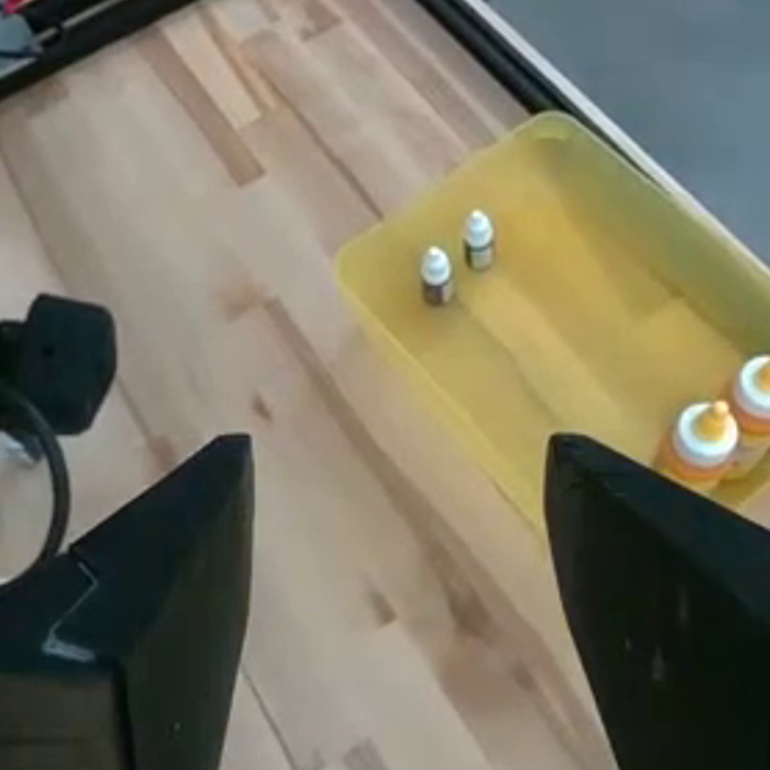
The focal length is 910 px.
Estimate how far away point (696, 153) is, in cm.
165.7
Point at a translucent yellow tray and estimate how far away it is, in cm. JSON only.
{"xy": [599, 333], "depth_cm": 56.5}
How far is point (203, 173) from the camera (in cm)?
67.5
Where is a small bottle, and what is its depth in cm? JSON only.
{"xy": [765, 389], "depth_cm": 42.6}
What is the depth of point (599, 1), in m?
1.88
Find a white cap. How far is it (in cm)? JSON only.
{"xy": [433, 270], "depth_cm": 56.2}
